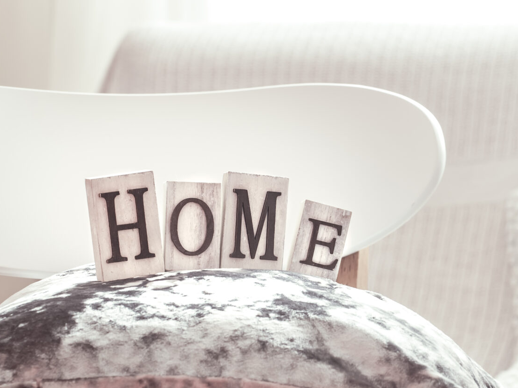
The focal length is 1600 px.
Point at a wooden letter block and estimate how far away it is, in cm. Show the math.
Pixel: (125, 226)
Opposite edges: (119, 176), (130, 277)
Size in the image = √((130 - 119)² + (277 - 176)²) = 102 px
Physical size ≈ 8.1 cm
Distance from the camera = focal length · physical size / size in the image = 1600 · 8.1 / 102 = 127.1 cm
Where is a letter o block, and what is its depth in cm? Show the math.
Pixel: (192, 226)
Opposite edges: (190, 269), (194, 182)
Size in the image = √((194 - 190)² + (269 - 182)²) = 87 px
Physical size ≈ 7.1 cm
Distance from the camera = focal length · physical size / size in the image = 1600 · 7.1 / 87 = 130.6 cm
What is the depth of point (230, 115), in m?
1.627
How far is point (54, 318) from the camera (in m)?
1.188
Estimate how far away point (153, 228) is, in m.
1.277
